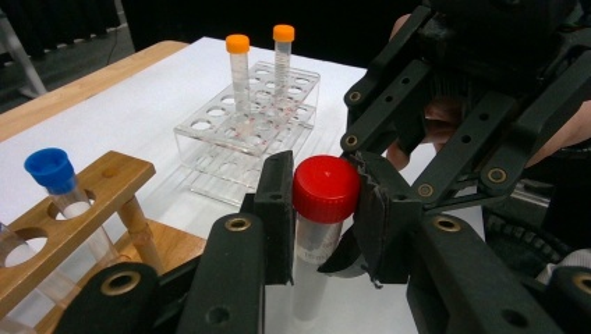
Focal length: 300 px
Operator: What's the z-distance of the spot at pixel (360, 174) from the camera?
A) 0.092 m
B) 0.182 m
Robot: A
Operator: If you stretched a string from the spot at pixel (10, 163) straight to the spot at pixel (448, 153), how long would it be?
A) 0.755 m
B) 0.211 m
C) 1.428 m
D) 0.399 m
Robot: D
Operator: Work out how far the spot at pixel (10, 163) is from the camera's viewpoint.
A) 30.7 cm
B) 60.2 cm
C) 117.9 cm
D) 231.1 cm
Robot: A
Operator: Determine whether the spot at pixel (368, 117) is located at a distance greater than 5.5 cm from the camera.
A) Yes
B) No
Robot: A
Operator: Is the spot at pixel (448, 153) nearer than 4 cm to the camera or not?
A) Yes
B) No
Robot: B
